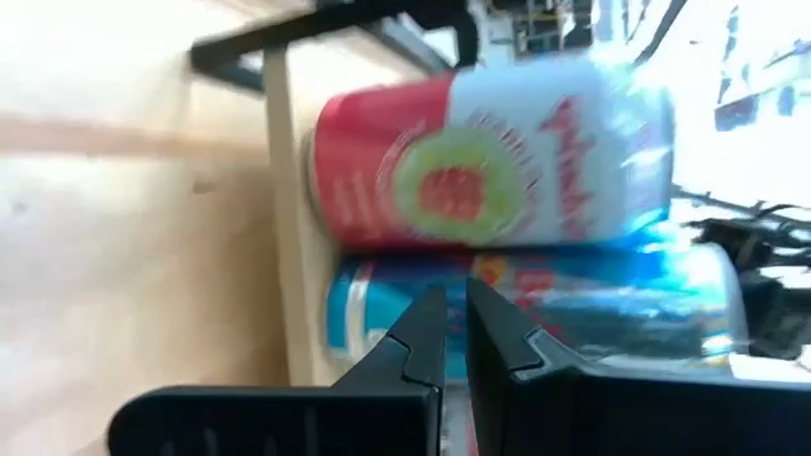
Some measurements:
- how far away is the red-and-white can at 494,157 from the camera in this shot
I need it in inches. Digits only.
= 4.9
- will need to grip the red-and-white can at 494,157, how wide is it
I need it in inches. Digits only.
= 2.3
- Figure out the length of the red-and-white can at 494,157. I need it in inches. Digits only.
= 4.5
